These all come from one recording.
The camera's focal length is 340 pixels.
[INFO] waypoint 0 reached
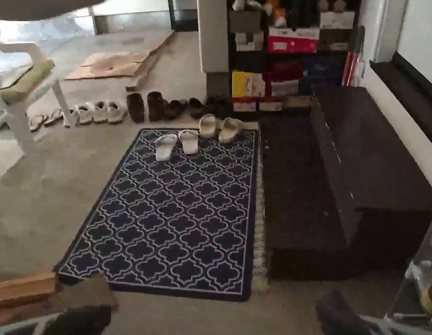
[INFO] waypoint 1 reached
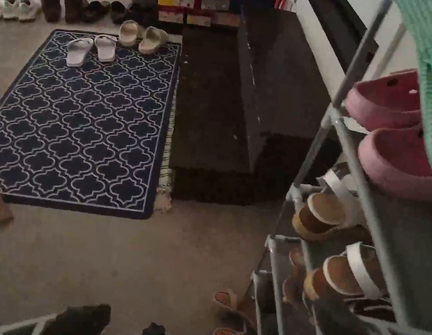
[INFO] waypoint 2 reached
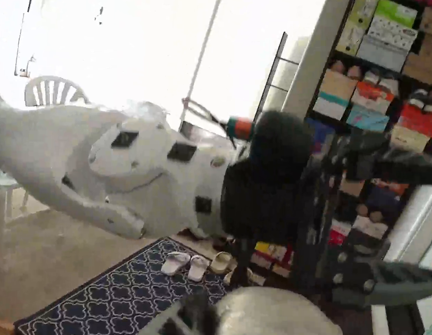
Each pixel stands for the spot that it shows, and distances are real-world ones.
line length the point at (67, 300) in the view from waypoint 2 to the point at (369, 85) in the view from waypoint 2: 1.83 meters.
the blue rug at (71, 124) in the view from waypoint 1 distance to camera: 1.39 meters.
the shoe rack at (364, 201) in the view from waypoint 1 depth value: 0.38 meters.
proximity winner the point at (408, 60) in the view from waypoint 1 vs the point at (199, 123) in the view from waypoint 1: The point at (408, 60) in the view from waypoint 1.
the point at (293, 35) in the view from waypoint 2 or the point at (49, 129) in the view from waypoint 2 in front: The point at (49, 129) in the view from waypoint 2.
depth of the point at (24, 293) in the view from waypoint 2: 1.37 meters.
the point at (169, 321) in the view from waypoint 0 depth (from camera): 1.05 meters.
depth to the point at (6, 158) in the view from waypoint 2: 0.33 meters.
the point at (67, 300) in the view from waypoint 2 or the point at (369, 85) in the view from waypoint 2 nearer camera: The point at (67, 300) in the view from waypoint 2.
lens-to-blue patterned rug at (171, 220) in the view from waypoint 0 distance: 1.46 meters.
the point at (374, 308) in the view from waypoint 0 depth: 1.05 meters.
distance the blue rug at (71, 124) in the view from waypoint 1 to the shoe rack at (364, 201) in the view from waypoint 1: 1.29 meters.
